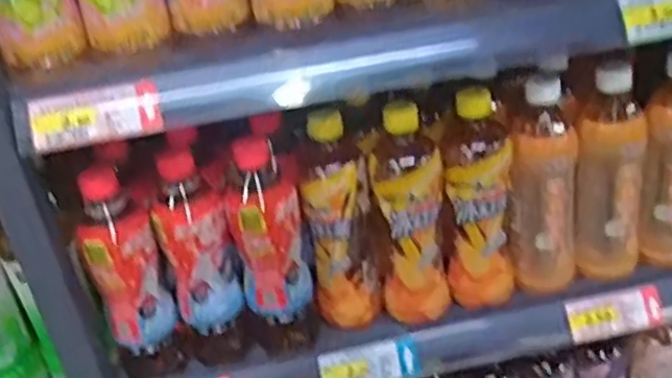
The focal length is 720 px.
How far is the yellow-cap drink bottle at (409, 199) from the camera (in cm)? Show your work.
Edges: (400, 100), (415, 324)
Physical size ≈ 20.9 cm
Size in pixels = sqrt((415 - 400)^2 + (324 - 100)^2) = 225 px
Depth = focal length * physical size / size in pixels = 720 * 20.9 / 225 = 66.9 cm
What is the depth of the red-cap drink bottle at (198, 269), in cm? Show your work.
Edges: (171, 148), (226, 363)
Physical size ≈ 20.5 cm
Size in pixels = sqrt((226 - 171)^2 + (363 - 148)^2) = 222 px
Depth = focal length * physical size / size in pixels = 720 * 20.5 / 222 = 66.5 cm
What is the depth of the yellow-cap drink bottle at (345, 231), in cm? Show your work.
Edges: (325, 108), (354, 327)
Physical size ≈ 21.0 cm
Size in pixels = sqrt((354 - 325)^2 + (327 - 108)^2) = 221 px
Depth = focal length * physical size / size in pixels = 720 * 21.0 / 221 = 68.4 cm
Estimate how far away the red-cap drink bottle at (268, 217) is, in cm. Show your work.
Edges: (253, 134), (282, 324)
Physical size ≈ 17.3 cm
Size in pixels = sqrt((282 - 253)^2 + (324 - 134)^2) = 192 px
Depth = focal length * physical size / size in pixels = 720 * 17.3 / 192 = 64.9 cm
